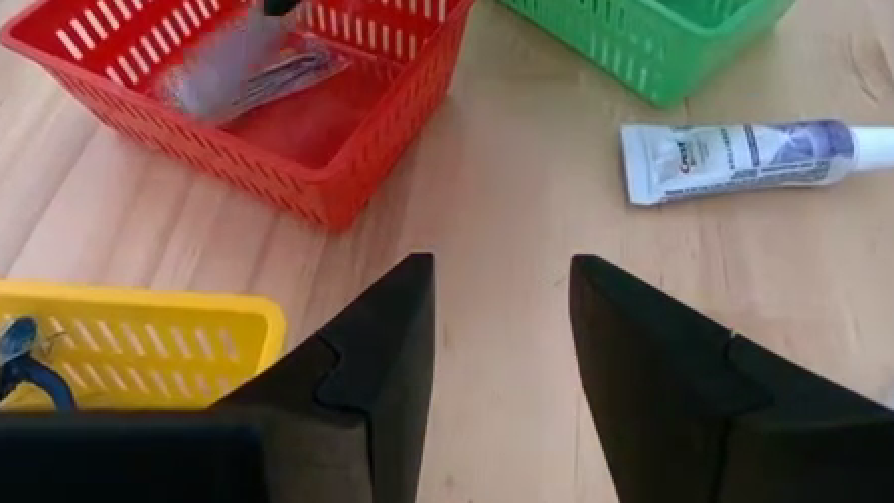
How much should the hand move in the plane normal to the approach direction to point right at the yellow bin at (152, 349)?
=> 9.4cm to the left; 5.5cm down
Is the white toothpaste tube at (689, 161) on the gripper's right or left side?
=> right
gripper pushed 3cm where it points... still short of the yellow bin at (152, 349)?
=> yes
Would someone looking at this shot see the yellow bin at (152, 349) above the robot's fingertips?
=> no
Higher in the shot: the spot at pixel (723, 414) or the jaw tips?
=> the jaw tips
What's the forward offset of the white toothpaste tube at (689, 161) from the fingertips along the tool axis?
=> approx. 14.2cm
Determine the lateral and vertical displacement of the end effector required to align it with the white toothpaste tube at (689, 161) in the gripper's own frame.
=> 8.3cm to the right; 2.6cm down
